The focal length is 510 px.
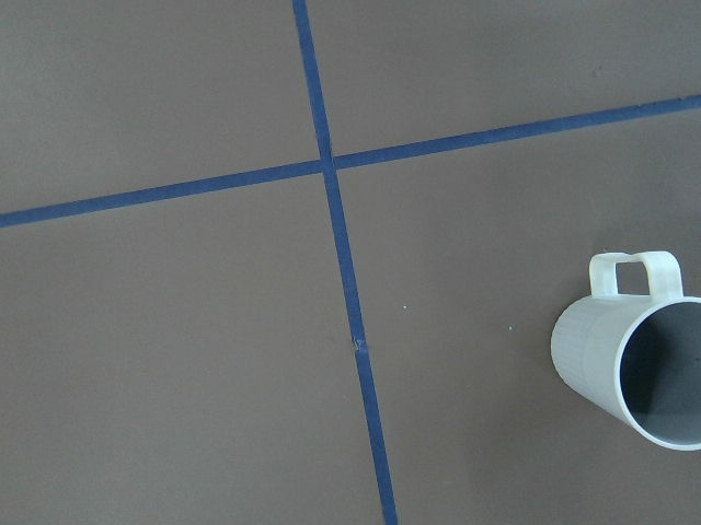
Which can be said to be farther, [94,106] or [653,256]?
[94,106]

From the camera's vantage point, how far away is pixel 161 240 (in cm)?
36.9

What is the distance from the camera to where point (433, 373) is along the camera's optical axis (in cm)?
37.0

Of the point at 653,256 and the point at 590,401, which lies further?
the point at 590,401

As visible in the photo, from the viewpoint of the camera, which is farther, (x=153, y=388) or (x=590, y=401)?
(x=153, y=388)

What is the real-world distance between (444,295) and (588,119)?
0.167 meters

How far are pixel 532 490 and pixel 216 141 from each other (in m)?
0.342

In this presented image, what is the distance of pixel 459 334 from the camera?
0.370 metres

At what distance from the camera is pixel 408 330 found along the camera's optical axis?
14.57 inches

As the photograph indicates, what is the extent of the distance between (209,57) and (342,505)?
34.0cm

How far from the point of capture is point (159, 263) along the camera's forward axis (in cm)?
36.9

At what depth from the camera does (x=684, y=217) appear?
1.220 feet

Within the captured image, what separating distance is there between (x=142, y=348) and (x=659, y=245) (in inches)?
15.11

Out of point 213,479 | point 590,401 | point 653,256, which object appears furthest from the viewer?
point 213,479

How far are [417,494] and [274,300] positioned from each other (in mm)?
175

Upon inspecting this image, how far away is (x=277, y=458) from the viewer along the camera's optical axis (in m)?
0.368

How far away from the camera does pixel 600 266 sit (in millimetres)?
355

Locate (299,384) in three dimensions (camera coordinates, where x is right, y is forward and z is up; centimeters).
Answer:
(-3.7, 36.9, -8.6)

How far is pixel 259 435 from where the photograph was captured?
36.8 centimetres

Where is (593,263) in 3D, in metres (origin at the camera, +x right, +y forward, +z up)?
(0.170, 0.357, 0.002)

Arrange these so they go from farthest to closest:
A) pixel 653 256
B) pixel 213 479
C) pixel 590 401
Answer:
1. pixel 213 479
2. pixel 590 401
3. pixel 653 256

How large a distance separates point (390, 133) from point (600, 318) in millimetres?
189

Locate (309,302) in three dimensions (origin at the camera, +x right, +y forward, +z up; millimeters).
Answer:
(-30, 370, -27)
